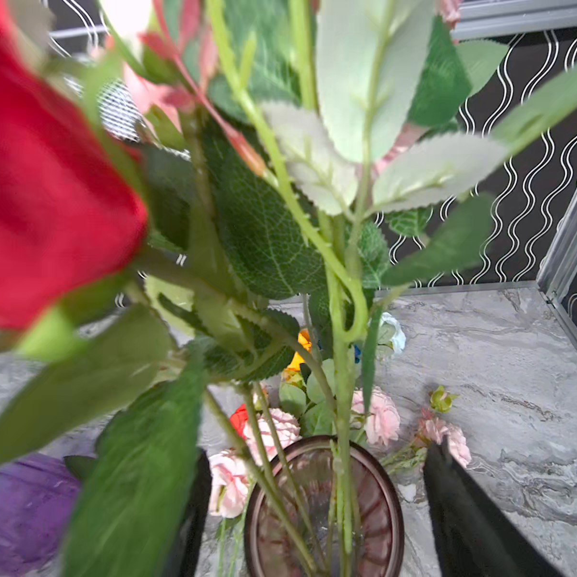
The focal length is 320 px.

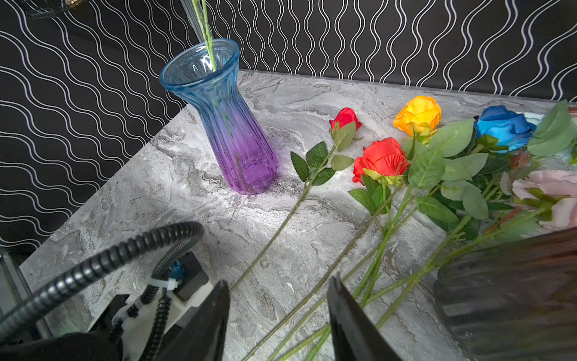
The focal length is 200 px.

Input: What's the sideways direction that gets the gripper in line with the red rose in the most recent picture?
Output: Right
